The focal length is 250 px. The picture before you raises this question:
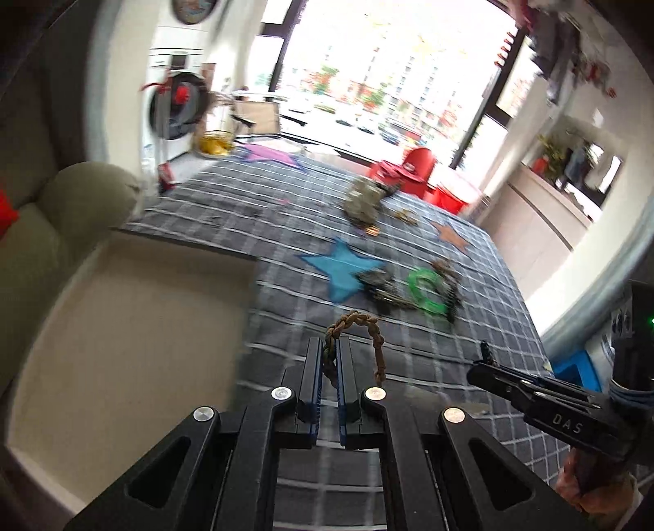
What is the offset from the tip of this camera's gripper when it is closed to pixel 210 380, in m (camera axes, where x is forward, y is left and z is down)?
(0.053, 0.100, 0.050)

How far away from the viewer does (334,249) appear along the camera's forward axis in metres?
0.364

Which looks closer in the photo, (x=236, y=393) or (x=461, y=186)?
(x=236, y=393)

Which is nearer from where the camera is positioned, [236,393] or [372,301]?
[236,393]

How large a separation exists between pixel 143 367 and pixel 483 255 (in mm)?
675

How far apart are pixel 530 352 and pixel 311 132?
2.236 m

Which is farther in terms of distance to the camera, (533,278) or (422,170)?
(422,170)

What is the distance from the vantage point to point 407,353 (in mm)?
270

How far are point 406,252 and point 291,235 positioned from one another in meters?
0.195

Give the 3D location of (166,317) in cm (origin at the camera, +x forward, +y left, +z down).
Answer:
(20.5, 15.6, 3.7)

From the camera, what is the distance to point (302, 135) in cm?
199.3

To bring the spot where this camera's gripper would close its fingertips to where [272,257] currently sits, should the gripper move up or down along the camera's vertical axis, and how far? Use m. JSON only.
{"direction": "up", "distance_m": 0.062}

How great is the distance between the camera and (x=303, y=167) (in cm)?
56.2

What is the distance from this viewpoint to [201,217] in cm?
32.7

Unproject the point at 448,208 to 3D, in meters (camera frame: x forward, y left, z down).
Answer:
(1.814, -0.952, -0.573)

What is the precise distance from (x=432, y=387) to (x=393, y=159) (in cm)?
221.9

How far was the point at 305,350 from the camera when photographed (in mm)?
238

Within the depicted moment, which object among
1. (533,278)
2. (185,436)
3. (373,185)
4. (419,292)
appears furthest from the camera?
(533,278)

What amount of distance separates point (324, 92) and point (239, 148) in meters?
1.713

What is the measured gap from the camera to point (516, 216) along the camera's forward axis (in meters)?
1.565

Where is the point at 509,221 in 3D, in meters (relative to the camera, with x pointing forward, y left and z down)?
(1.639, -1.470, -0.472)

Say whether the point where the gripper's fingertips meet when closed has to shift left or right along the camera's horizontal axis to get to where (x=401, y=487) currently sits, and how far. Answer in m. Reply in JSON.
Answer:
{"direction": "right", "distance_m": 0.016}

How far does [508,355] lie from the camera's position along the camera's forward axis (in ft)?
1.038

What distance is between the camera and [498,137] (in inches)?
61.98

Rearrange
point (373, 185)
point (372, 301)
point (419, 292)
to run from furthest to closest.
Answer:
1. point (373, 185)
2. point (419, 292)
3. point (372, 301)

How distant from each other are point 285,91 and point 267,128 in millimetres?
595

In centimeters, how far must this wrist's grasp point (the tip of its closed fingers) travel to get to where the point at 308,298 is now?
15.6
